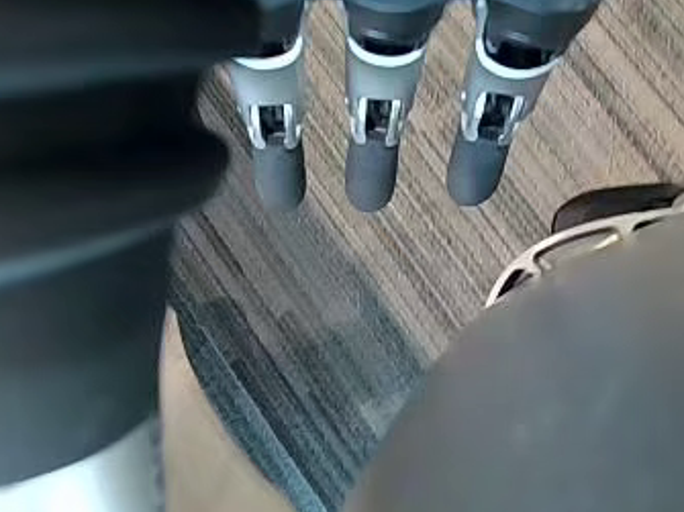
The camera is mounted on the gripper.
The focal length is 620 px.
* **distance camera to pixel [650, 406]:** 10.2 centimeters
* **pixel [591, 427] distance to camera:** 10.1 centimeters
* **sensor-to-pixel [115, 355] distance:** 6.3 centimeters
* **distance camera to pixel [603, 406]:** 10.4 centimeters
* **pixel [5, 498] depth from viewpoint:** 6.2 centimeters
* **depth of pixel [47, 486]:** 6.3 centimeters
